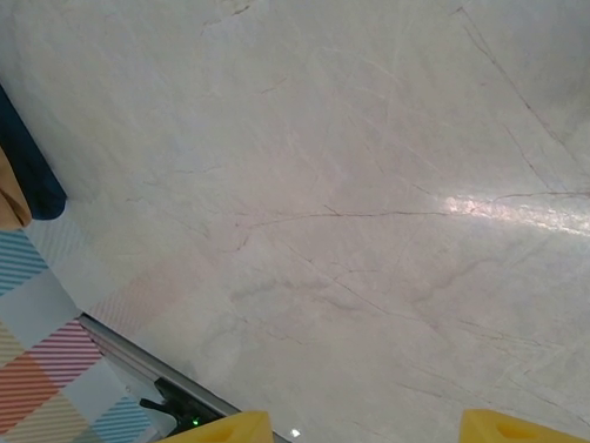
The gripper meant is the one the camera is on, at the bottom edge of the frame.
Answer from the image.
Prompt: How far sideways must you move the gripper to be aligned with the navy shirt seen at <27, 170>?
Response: left: 10 inches

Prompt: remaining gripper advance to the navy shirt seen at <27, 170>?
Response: 11 inches

